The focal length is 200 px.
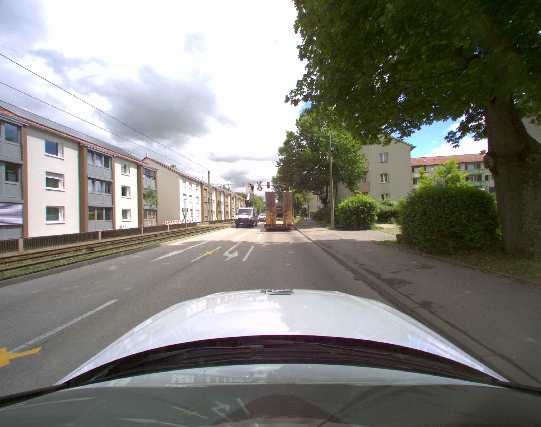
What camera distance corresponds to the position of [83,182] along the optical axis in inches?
706

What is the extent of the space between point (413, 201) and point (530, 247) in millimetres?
2621

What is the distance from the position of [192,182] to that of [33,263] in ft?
114

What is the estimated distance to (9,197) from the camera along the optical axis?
13104 mm

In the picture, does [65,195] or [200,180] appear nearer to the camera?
[65,195]

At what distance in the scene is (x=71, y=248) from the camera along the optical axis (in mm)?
11058

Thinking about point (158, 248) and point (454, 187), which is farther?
point (158, 248)

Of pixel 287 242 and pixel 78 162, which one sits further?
pixel 78 162

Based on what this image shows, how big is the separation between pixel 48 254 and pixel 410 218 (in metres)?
15.5

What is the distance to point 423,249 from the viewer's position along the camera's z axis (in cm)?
606

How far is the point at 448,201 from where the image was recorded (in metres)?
5.86

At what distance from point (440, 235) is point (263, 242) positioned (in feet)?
25.1

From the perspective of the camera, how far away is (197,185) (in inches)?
1669

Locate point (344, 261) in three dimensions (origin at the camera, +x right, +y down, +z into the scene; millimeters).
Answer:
(2093, 1433, 6014)

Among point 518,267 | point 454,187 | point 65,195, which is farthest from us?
point 65,195

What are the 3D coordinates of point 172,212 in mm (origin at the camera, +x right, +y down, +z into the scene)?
(-17609, -17, 34857)

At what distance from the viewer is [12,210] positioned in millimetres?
13210

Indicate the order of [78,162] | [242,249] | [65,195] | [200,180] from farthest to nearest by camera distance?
[200,180] → [78,162] → [65,195] → [242,249]

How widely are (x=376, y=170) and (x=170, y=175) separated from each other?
3237 cm

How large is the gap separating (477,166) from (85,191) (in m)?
71.9

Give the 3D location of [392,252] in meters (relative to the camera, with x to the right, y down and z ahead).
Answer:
(3.86, 1.30, 6.59)

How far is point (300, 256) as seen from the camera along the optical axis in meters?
7.18

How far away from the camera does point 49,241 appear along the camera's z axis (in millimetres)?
10876
